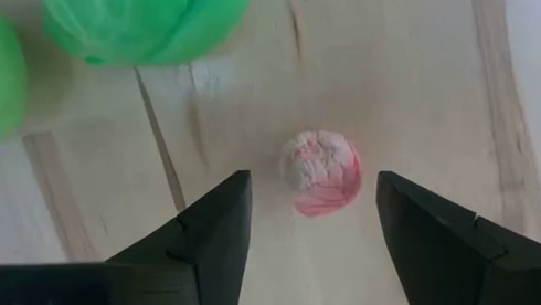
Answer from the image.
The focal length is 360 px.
What's the minimum gripper opening that fits around the pale pink ball? Tell me briefly. Looks like 2.8cm.
what is distance of the pale pink ball to the camera
Tell me briefly. 13.3cm.
